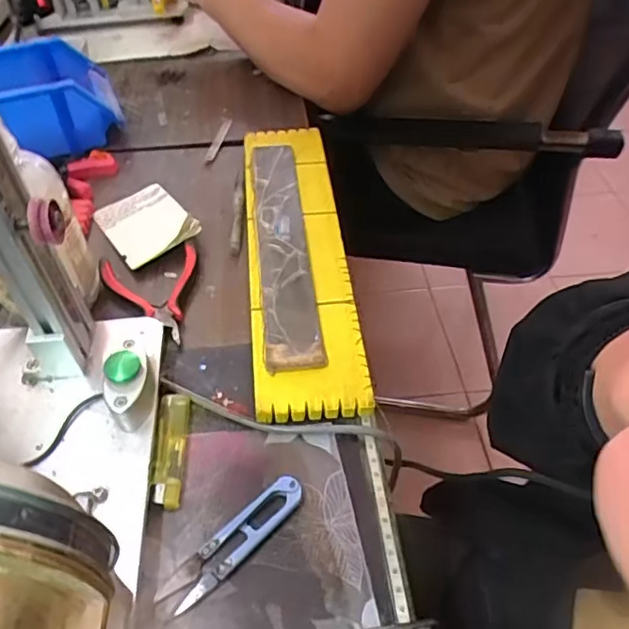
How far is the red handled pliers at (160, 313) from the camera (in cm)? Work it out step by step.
Opposite edges: (101, 260), (179, 346)
Real size across the line of sight ~ 9.4 cm
Size in pixels = sqrt((179 - 101)**2 + (346 - 260)**2) = 116 px
Focal length ~ 570 px
Distance = focal length * real size / size in pixels = 570 * 9.4 / 116 = 46.2 cm
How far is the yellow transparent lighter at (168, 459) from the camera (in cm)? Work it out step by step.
Opposite edges: (177, 393), (165, 510)
Real size across the line of sight ~ 7.6 cm
Size in pixels = sqrt((177 - 165)**2 + (510 - 393)**2) = 118 px
Distance = focal length * real size / size in pixels = 570 * 7.6 / 118 = 36.7 cm
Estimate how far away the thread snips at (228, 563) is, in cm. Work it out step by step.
Opposite edges: (157, 603), (296, 479)
Real size across the line of sight ~ 10.9 cm
Size in pixels = sqrt((296 - 157)**2 + (603 - 479)**2) = 186 px
Distance = focal length * real size / size in pixels = 570 * 10.9 / 186 = 33.4 cm
